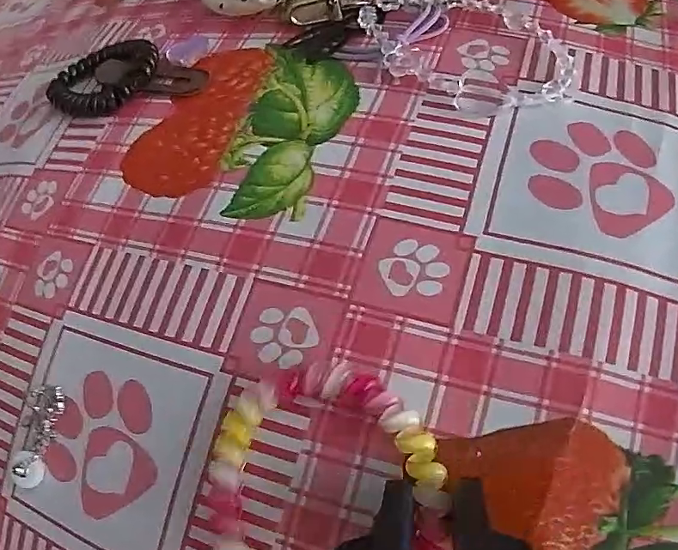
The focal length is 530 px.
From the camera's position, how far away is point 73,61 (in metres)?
0.240

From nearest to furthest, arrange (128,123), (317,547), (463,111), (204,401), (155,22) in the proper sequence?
1. (317,547)
2. (204,401)
3. (463,111)
4. (128,123)
5. (155,22)

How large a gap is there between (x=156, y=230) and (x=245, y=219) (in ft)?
0.109

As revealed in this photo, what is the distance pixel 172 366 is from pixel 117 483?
0.039 metres

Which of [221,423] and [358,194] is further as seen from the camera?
[358,194]

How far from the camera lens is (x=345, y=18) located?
197mm

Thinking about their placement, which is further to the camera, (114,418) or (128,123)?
(128,123)

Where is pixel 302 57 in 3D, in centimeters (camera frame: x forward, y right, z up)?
(19.8, -1.7, 8.6)

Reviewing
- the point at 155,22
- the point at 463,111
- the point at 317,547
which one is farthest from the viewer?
the point at 155,22

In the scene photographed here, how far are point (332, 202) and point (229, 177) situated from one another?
0.039 m

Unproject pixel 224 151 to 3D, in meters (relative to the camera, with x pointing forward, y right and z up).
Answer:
(0.183, -0.041, 0.045)

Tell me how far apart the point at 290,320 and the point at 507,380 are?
0.204 ft

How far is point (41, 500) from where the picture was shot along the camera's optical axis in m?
0.142

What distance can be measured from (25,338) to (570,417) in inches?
7.17

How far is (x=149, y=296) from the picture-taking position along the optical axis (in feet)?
0.536

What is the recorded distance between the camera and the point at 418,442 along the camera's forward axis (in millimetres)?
120

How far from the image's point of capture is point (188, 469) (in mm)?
137

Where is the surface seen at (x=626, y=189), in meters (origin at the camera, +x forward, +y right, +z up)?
(0.146, 0.088, 0.030)

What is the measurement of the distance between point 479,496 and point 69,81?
0.788 feet

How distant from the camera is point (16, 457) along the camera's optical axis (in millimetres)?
144

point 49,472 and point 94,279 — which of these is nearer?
point 49,472

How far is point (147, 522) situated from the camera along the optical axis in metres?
0.133

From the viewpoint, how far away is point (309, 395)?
0.455ft
